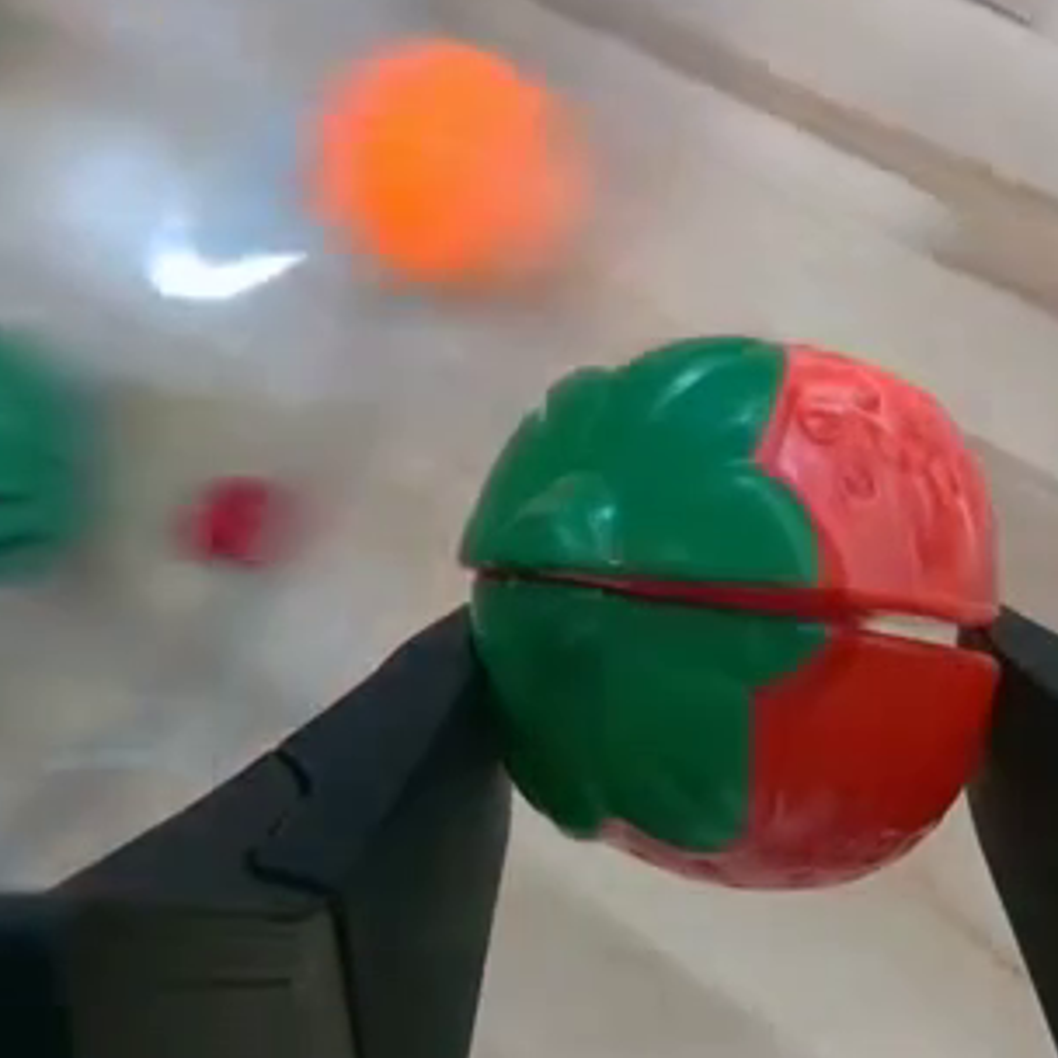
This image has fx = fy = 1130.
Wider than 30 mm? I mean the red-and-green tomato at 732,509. Yes.
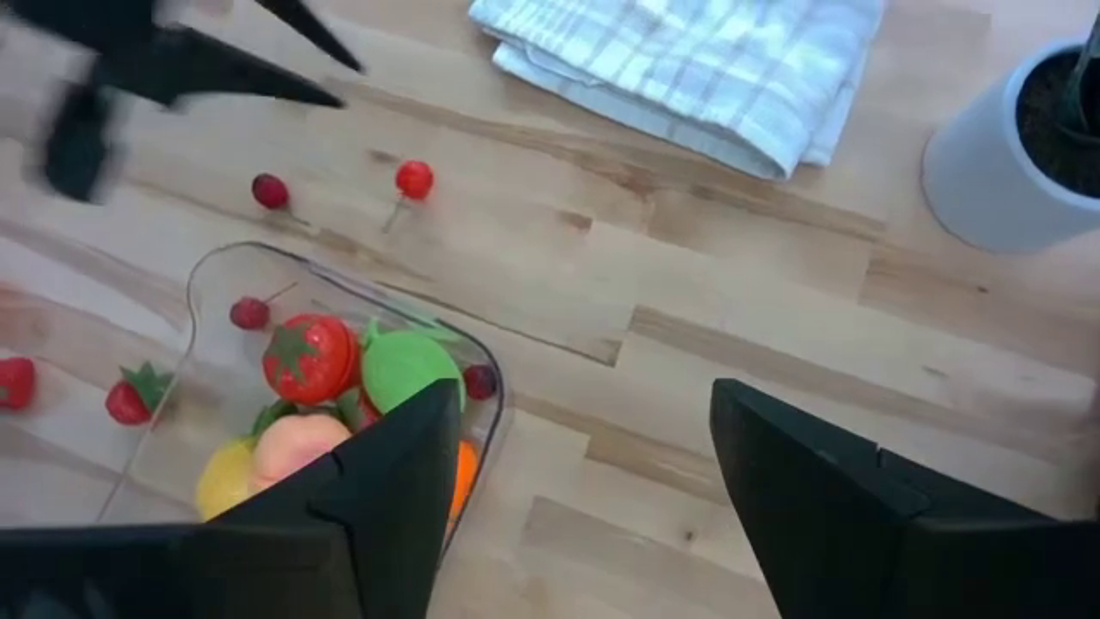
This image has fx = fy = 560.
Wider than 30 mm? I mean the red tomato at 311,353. Yes.
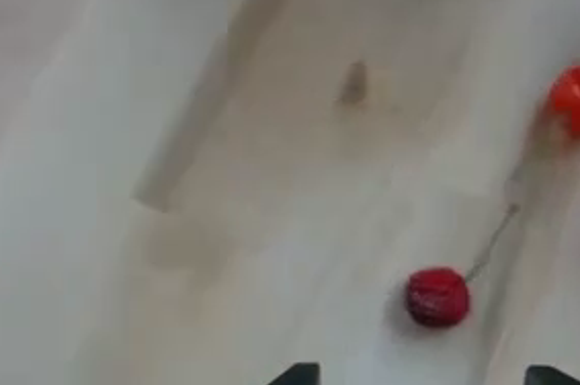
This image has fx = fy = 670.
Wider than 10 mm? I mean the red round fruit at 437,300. Yes.
